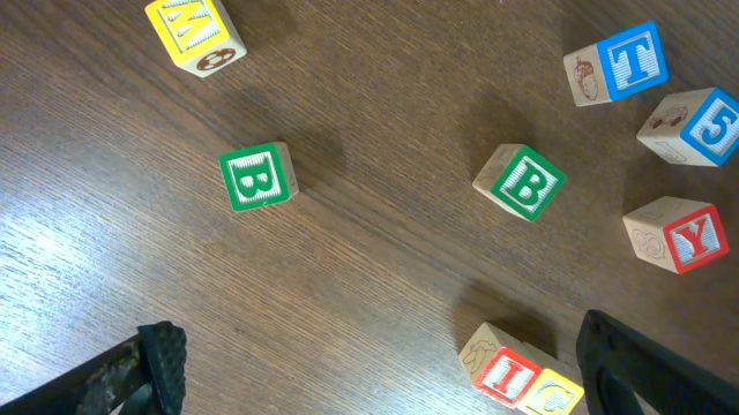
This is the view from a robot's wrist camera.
left/right + up/down from the gripper's centerline to the yellow block located at column 552, row 397
Answer in centimeters. Answer in JSON. Positive means right and down.
Answer:
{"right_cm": 10.5, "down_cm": 11.9}
As seen by the hand camera, should the hand move up or down to line up on the wooden cube located at column 614, row 68? Answer in JSON.
Answer:
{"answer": "up"}
Project the fingertip-to-wooden cube located at column 614, row 68 vector onto the approach axis: how long is it? Answer in centimeters. Answer in JSON.
Answer:
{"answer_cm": 12.5}
Along the gripper's forward direction, how far do the fingertips have left to the yellow block located at column 552, row 397? Answer in centimeters. Answer in JSON.
Answer:
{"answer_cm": 7.3}
How far do I shift left or right to line up with the wooden cube located at column 614, row 68? Answer in centimeters. Answer in JSON. Positive means right.
Answer:
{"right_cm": 12.2}
